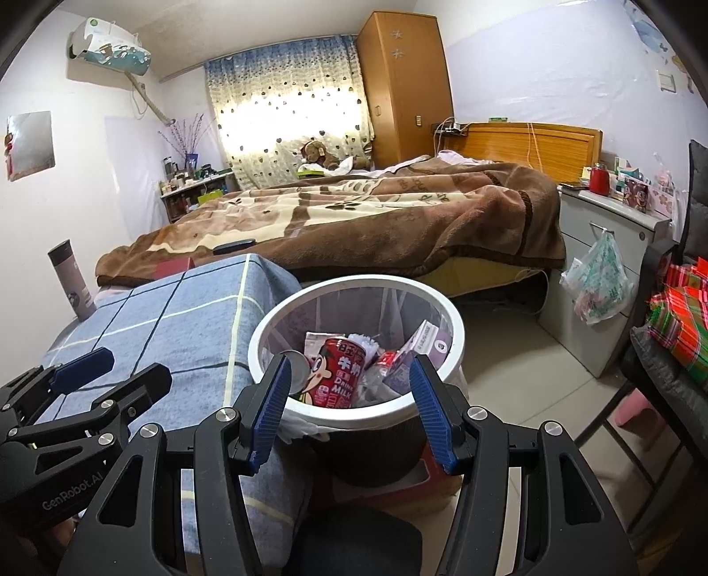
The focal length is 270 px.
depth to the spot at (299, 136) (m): 2.390
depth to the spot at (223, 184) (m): 2.185
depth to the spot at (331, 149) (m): 2.486
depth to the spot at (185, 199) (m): 2.213
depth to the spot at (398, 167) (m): 1.842
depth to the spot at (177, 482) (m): 0.060
